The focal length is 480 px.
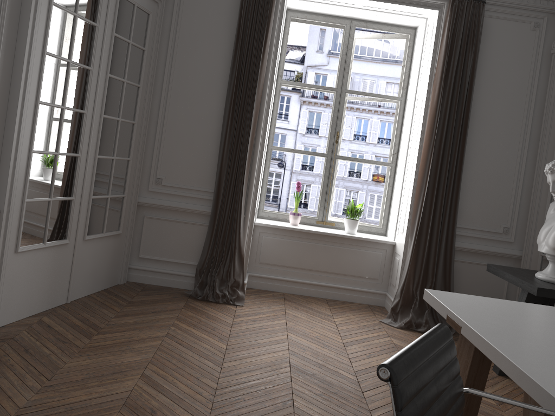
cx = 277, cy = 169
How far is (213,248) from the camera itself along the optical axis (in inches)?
178

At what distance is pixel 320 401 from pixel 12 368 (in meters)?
1.73

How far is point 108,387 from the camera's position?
2587mm

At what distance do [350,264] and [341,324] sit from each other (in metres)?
0.90

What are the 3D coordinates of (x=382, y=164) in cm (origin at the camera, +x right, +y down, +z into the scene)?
(116, -5, 529)

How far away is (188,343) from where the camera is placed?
3319 mm

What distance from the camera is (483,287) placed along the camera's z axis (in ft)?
15.3

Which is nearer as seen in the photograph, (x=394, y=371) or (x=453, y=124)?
(x=394, y=371)

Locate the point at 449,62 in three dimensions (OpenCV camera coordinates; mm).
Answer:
(1628, -1014, 4533)

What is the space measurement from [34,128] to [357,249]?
325cm

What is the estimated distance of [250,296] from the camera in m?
4.69

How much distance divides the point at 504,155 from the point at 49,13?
4091mm

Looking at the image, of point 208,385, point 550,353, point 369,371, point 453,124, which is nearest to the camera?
point 550,353

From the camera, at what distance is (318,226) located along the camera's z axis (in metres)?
5.31

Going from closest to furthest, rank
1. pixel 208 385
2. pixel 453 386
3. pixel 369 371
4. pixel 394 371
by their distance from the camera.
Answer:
pixel 394 371
pixel 453 386
pixel 208 385
pixel 369 371

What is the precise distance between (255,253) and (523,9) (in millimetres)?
3576

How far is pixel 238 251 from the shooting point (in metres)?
4.52

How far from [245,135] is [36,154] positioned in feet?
6.09

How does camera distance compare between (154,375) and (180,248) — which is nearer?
(154,375)

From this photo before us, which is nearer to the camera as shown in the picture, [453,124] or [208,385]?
[208,385]

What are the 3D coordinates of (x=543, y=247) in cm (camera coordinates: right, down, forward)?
(197, 58, 354)

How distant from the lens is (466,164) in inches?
183

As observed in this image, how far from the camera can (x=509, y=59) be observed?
4.64m
